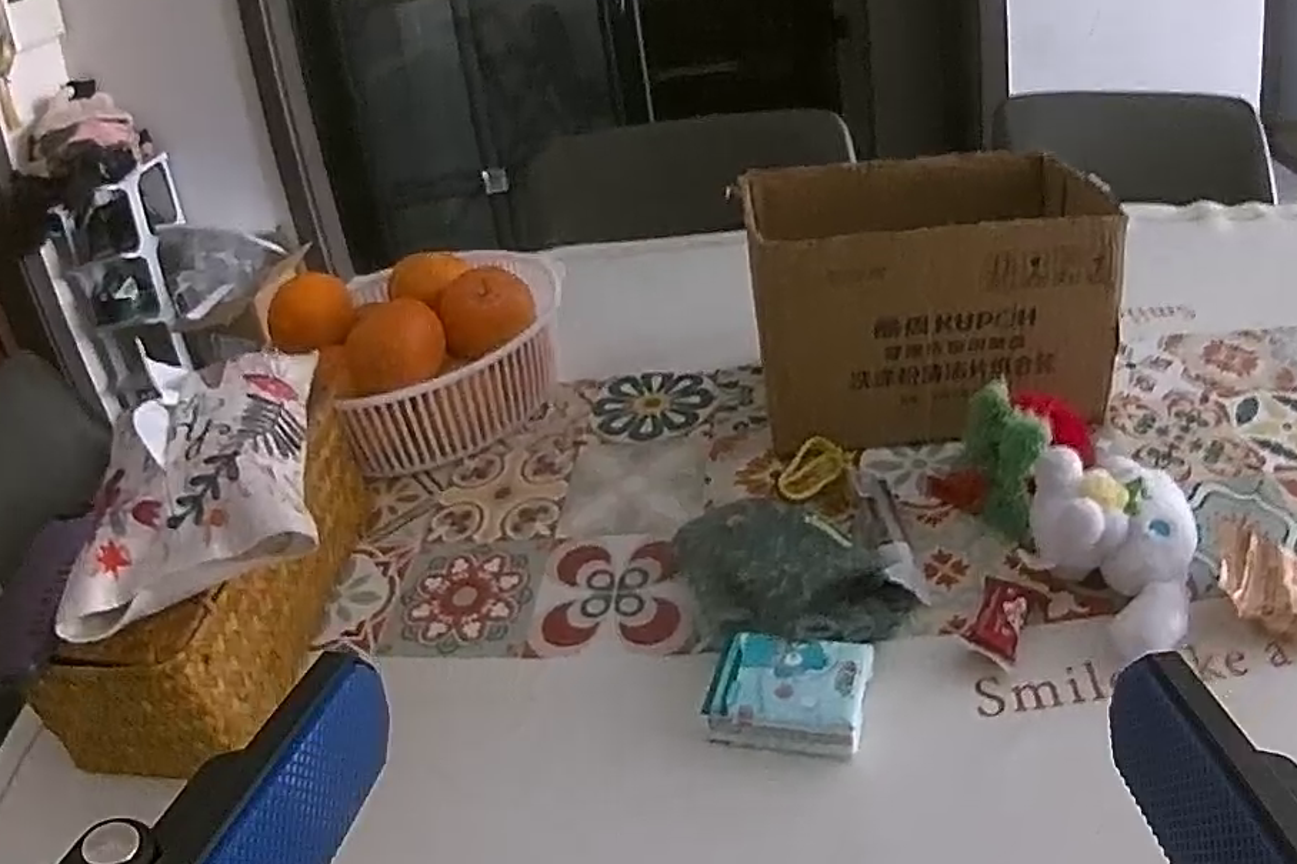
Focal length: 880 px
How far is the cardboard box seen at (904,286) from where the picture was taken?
Approximately 0.505 metres.
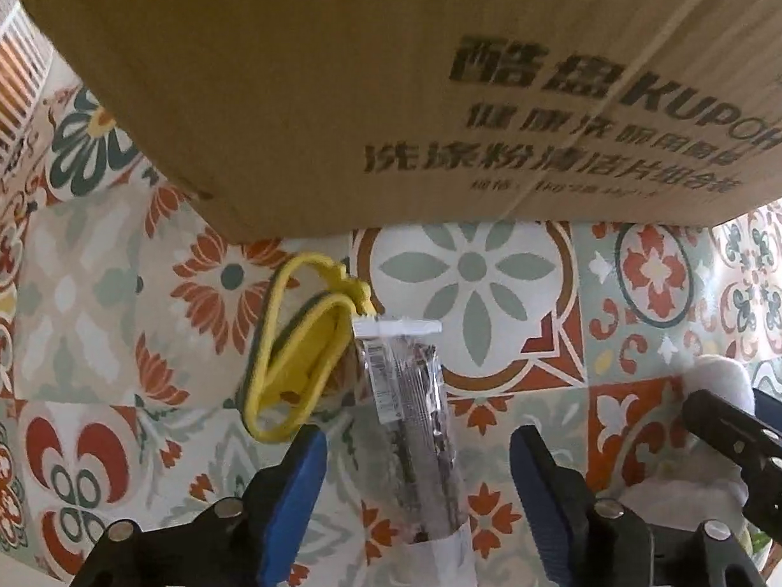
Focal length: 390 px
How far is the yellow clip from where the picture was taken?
Approximately 0.118 metres.
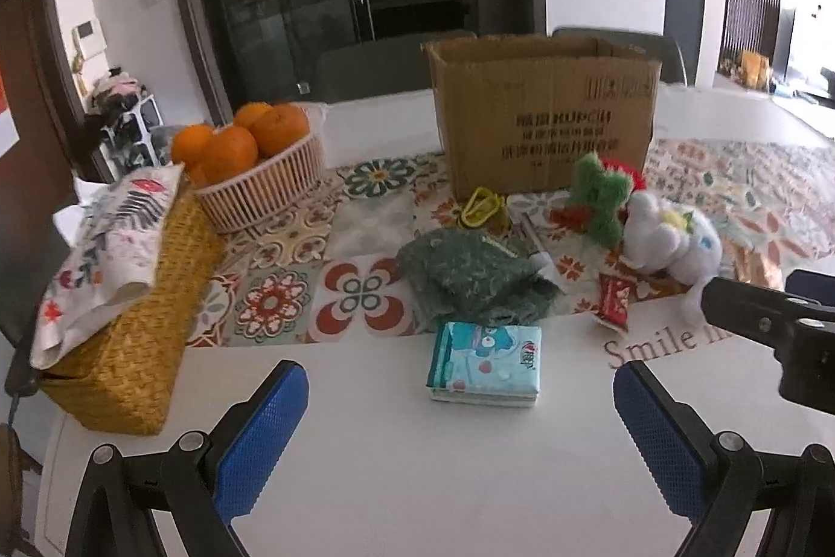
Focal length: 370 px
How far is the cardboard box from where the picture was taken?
Approximately 0.325 metres.
